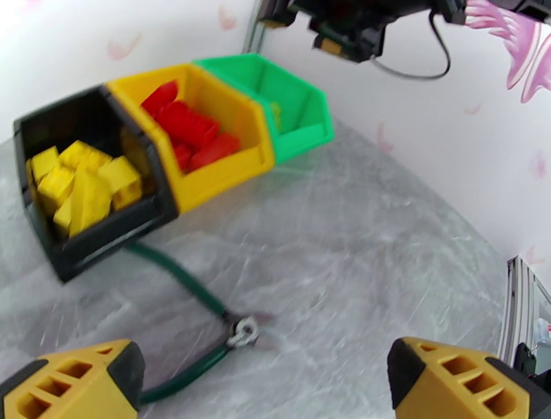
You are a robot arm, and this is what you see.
Guess how far the point at (38, 144) is from the lens. In centimetres, please. About 22.7 centimeters
Report the point-to-point distance between the black bin located at (104, 235) and the yellow bin located at (226, 169). In centimetres, please. About 12.8 centimeters
The point at (215, 256) is how far from the point at (195, 375), in centimetres? About 11.0 centimeters
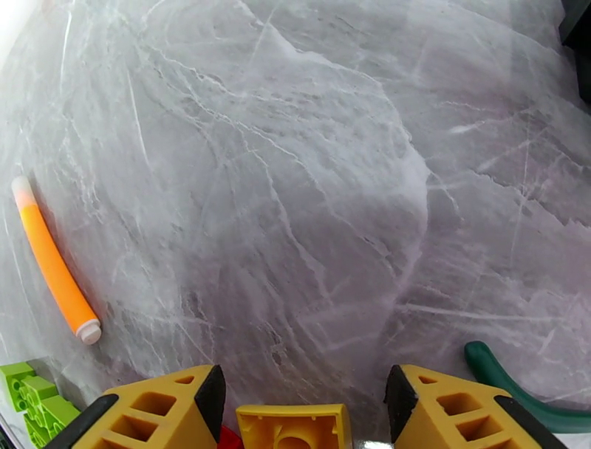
Guess how far the yellow lego located at (292, 427) is from the lens. In centimetres, please. About 7.8 centimeters
Report the point-to-point distance between the point at (457, 360) and the yellow lego located at (292, 427). In centimetres, please. About 5.8 centimeters
The point at (163, 326) is how far from the point at (485, 342), in centimetres? About 12.2 centimeters
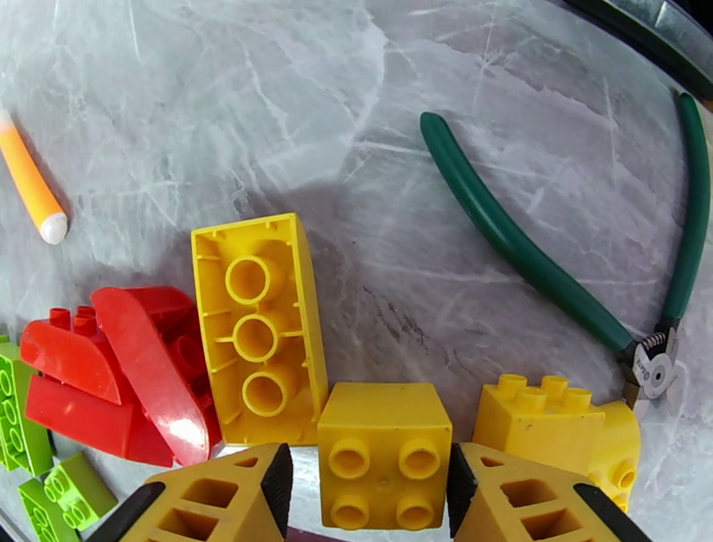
Guess how far the square four-stud brick located at (383, 467) is from the lens. In centimetres, please. About 8.0 centimeters
Report the point-to-point distance between the point at (121, 185) and the point at (451, 382). In centimetres, please. About 14.5 centimeters
The long brick located at (258, 331) is how far from the square four-stud brick located at (383, 467), in centimetres? About 5.0 centimeters
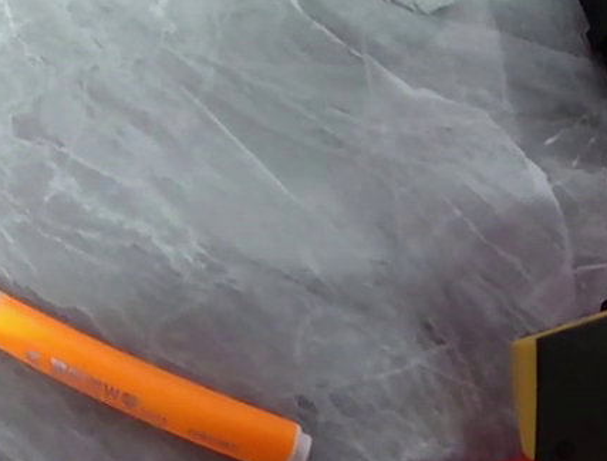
Guess how far the point at (367, 313) is from the lens. In centimetres, please. About 19.4 centimeters
Report the point-to-point distance between the thin orange stick located at (111, 383) and the point at (366, 336). In centimetres, please. About 8.2 centimeters
The point at (383, 362) is how far from the point at (181, 327), in centimetres? About 6.4 centimeters
